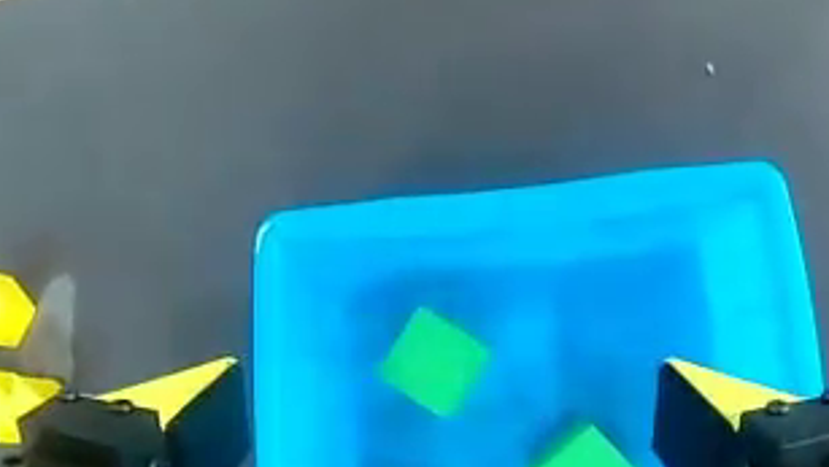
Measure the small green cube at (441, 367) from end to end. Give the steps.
Physical size ~ 3.2 cm
Edges: (399, 340), (474, 388)
Apparent size = sqrt((474 - 399)**2 + (388 - 340)**2) = 89 px
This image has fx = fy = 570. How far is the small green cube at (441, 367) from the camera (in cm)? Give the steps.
Distance = focal length * physical size / apparent size = 570 * 3.2 / 89 = 20.5 cm
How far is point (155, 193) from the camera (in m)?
0.262
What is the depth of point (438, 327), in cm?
19.9
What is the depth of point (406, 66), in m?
0.270
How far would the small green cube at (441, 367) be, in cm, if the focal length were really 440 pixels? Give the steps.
Distance = focal length * physical size / apparent size = 440 * 3.2 / 89 = 15.8 cm
